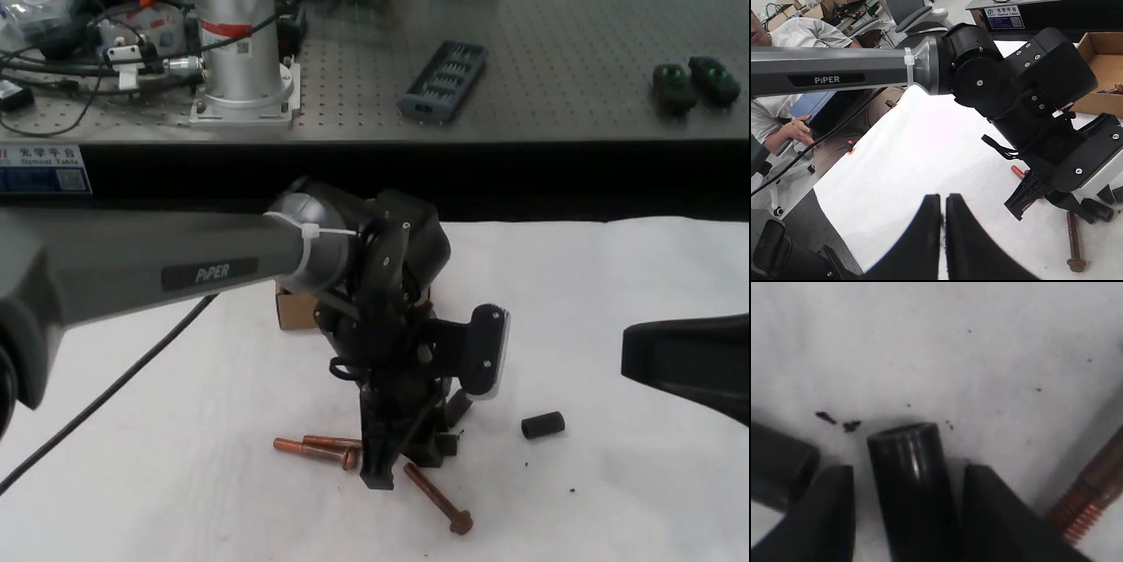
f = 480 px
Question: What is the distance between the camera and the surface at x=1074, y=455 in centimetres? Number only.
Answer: 11.7

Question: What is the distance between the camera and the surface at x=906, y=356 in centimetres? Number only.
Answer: 11.1

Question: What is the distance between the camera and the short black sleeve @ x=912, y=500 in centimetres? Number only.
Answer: 10.9

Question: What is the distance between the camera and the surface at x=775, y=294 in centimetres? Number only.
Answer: 10.9

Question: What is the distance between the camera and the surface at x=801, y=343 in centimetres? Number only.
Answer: 11.1

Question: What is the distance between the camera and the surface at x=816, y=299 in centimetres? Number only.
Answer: 11.0

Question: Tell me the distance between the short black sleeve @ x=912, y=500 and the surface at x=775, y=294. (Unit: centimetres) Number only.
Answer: 5.7

